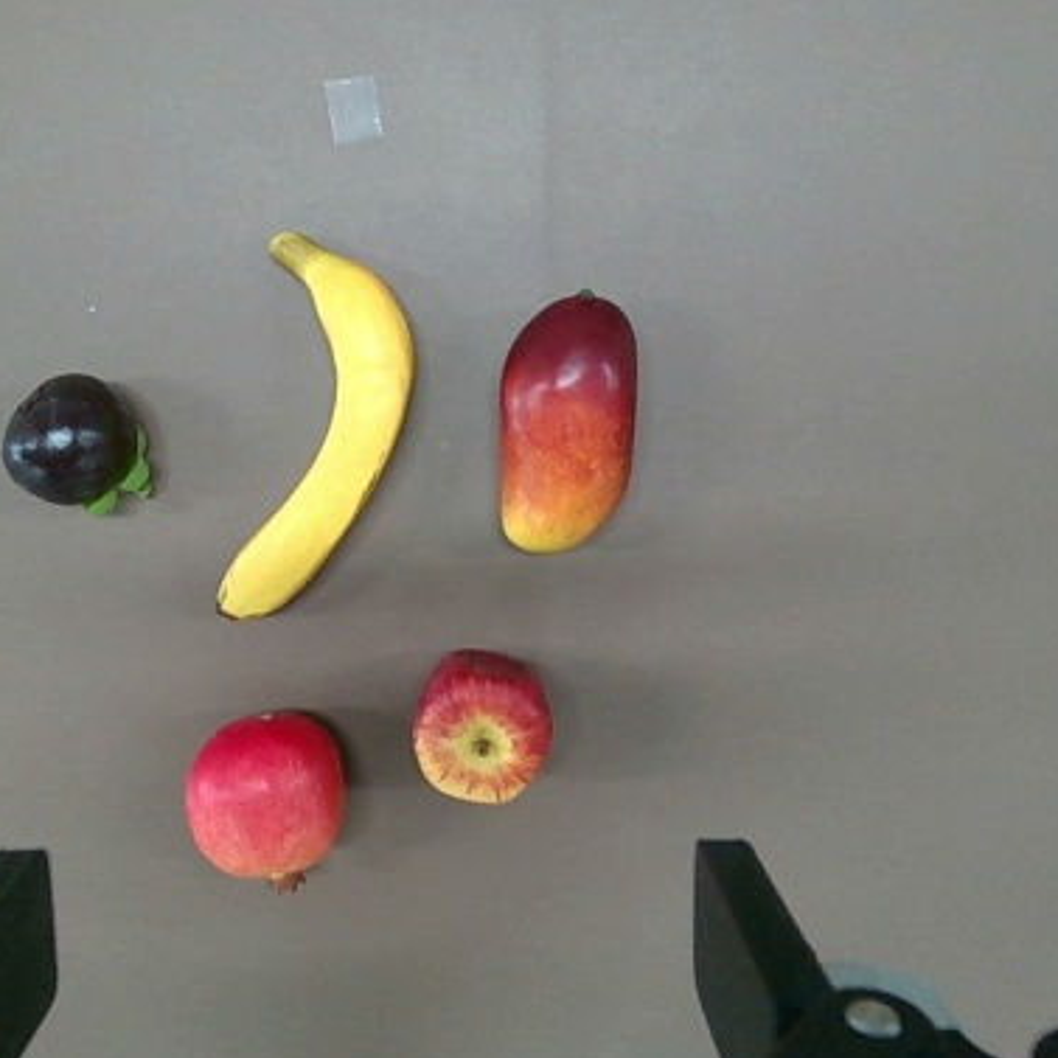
**If this image were projected onto a thin translucent screen, which side of the apple seen at [481, 731] would the fruit seen at [268, 798] seem to be on, right or left, to someone standing beside the projector?
[A] left [B] right**
[A] left

**When the wrist drifts right in the image from above the apple seen at [481, 731], is it going toward or away from the fruit seen at [268, 798]?
[A] away from [B] toward**
[A] away from

**If this photo were rotated 90 degrees clockwise, would the banana seen at [332, 436] end up nearer the bottom or top?
[A] top [B] bottom**
[A] top

